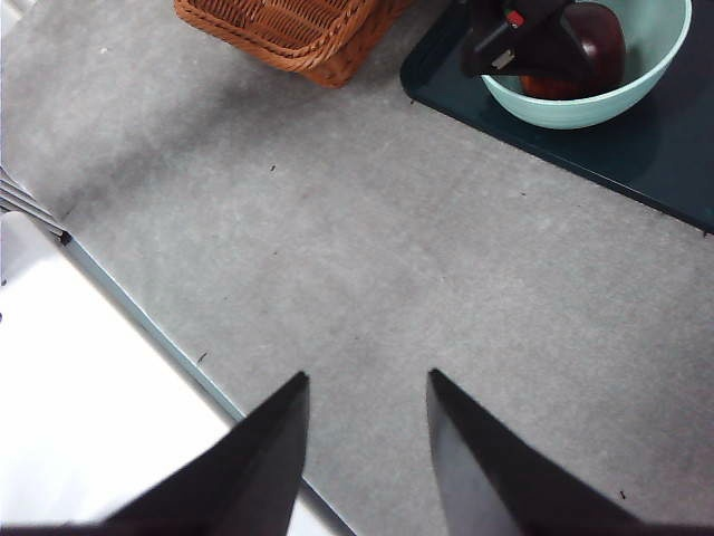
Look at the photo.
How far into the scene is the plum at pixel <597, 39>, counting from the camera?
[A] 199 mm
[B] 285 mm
[B]
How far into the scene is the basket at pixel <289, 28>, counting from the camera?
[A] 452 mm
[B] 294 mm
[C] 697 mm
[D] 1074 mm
[A]
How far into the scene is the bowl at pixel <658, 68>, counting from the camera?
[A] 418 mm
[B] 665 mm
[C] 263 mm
[C]
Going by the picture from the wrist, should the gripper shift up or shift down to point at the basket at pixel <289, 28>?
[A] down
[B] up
[B]
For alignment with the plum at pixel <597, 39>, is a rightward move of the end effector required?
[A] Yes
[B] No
[A]
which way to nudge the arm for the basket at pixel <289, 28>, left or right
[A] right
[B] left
[B]
